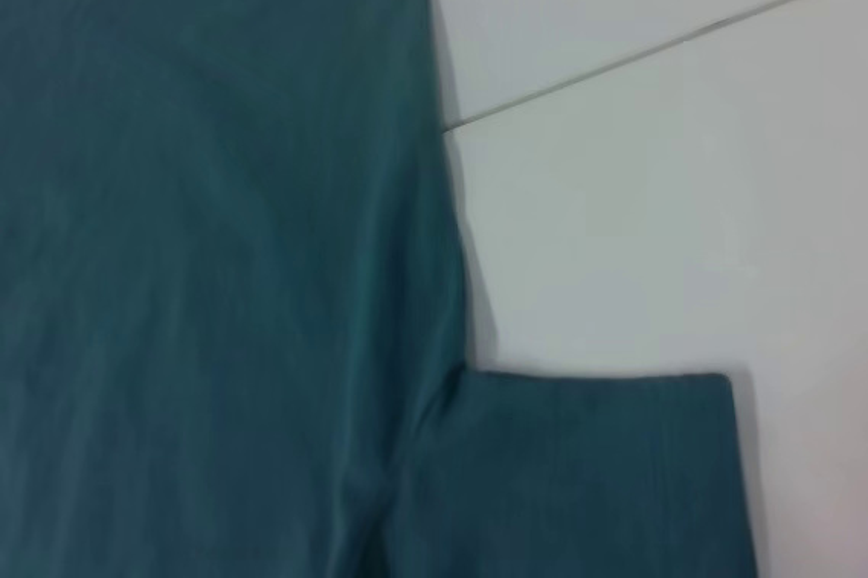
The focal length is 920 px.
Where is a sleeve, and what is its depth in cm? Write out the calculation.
Position in the image: (534, 478)
Edges: (401, 473), (740, 473)
Span in the image = 740 − 401 = 339 px
Physical span ≈ 9.6 cm
Depth = focal length × physical span / span in the image = 920 × 9.6 / 339 = 26.1 cm
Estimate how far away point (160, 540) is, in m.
0.291
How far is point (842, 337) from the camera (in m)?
0.245
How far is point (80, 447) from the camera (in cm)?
32.3
